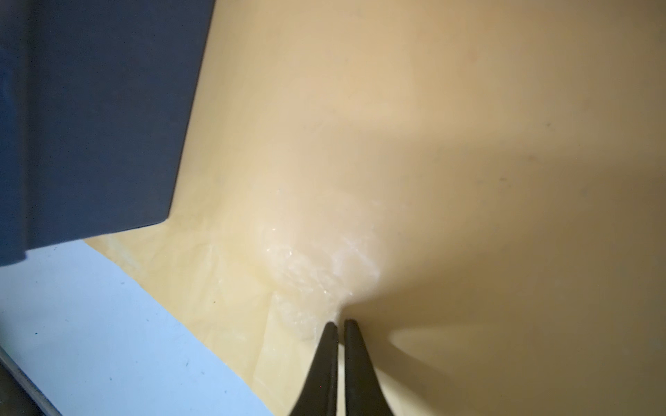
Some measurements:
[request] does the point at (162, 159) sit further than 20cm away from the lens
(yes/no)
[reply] no
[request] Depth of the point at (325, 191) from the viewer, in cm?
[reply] 9cm
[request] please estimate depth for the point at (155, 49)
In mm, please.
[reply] 93mm
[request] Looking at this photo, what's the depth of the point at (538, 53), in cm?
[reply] 6cm
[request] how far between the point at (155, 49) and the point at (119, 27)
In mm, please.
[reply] 12mm
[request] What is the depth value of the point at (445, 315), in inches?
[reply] 3in
